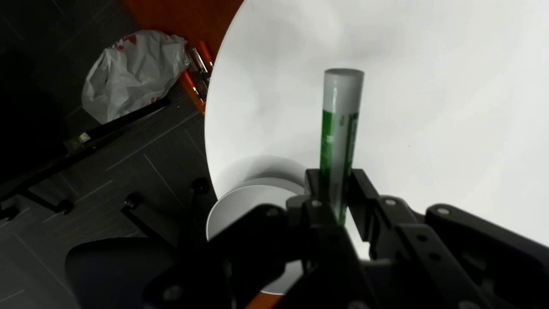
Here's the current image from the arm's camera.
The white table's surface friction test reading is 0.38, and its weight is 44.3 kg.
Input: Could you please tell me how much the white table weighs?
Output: 44.3 kg
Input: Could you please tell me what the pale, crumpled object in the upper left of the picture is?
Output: It looks like a crumpled white plastic bag.
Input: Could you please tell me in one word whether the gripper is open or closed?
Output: Closed
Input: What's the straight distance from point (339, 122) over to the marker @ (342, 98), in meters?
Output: 0.011
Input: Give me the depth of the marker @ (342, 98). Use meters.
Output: 0.136
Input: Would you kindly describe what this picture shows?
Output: A black robotic gripper holds a white and green marker-like object above a white round-edged table, with a white container below it and a crumpled plastic bag and dark tiled floor off to the left.
